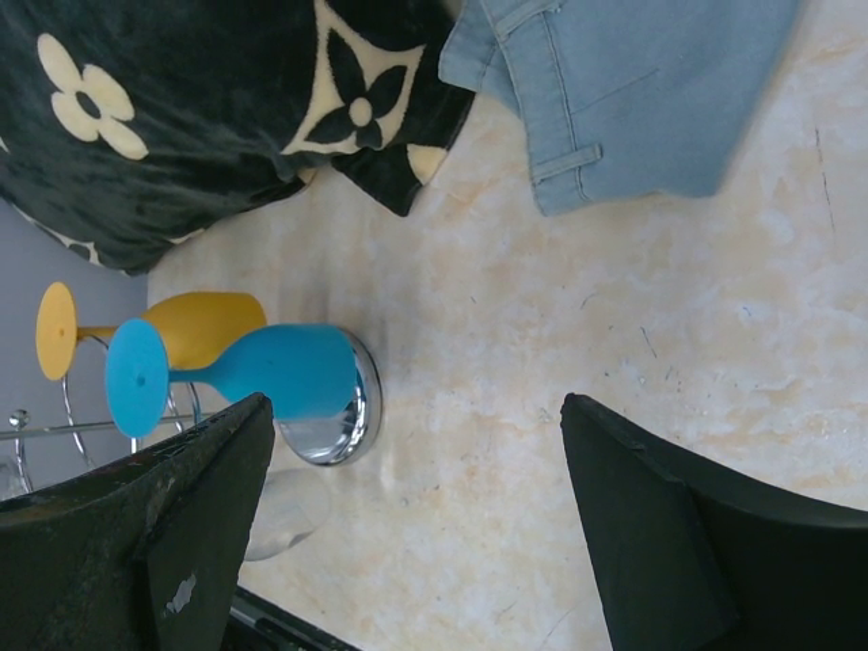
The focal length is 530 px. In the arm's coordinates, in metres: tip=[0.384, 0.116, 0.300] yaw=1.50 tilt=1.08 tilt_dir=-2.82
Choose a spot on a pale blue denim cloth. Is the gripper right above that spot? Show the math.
Pale blue denim cloth: at (634, 94)
Where the gripper would land: (654, 386)
Offset right in the image: about 0.001 m
Offset up in the image: about 0.203 m
Image right, in the arm's axes = (cos(yaw), sin(yaw)) = (cos(1.50), sin(1.50)) = (0.071, 0.997)
Image up, in the arm's axes = (-sin(yaw), cos(yaw)) = (-0.997, 0.071)
Move = offset right * image right + offset up * image up = 0.001 * (0.071, 0.997) + 0.203 * (-0.997, 0.071) = (-0.202, 0.015) m
New position = tip + move = (0.384, 0.116) + (-0.202, 0.015) = (0.182, 0.131) m
Length of the move = sqrt((-0.202)^2 + 0.015^2) = 0.203 m
Lined up (within 0.02 m)? 0.203 >= 0.02, so no
